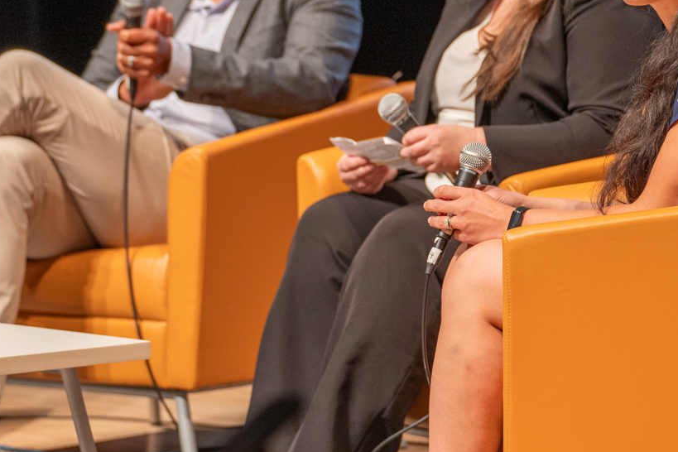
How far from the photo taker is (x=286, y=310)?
20.5 ft

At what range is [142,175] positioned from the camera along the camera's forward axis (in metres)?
7.55

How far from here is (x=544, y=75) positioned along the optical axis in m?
6.37

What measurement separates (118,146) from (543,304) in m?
2.84

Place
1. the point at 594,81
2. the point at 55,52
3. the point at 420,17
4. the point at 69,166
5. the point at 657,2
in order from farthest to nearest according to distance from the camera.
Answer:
the point at 55,52 → the point at 420,17 → the point at 69,166 → the point at 594,81 → the point at 657,2

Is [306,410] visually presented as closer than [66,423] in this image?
Yes

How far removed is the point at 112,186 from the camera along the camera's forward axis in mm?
7423

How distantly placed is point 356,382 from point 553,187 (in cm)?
44

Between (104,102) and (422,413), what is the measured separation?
1.41 metres

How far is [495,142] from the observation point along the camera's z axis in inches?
243

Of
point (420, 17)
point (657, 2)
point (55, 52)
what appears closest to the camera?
point (657, 2)

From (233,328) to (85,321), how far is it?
1.18ft

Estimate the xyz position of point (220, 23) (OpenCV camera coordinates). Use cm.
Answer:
(-27, -46, 826)

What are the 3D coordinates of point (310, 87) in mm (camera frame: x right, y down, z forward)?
(-58, -288, 7607)

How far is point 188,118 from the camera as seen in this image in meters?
8.03

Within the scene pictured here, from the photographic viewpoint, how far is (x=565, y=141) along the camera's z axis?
6.17 metres

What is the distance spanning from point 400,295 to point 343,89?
2.11 meters

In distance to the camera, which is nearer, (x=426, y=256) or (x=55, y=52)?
(x=426, y=256)

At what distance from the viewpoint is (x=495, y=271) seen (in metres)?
5.09

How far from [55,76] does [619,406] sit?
2.90 m

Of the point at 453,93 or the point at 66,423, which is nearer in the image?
the point at 453,93

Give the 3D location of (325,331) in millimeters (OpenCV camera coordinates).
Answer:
(-23, 179, 6237)

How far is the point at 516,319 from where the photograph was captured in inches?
189
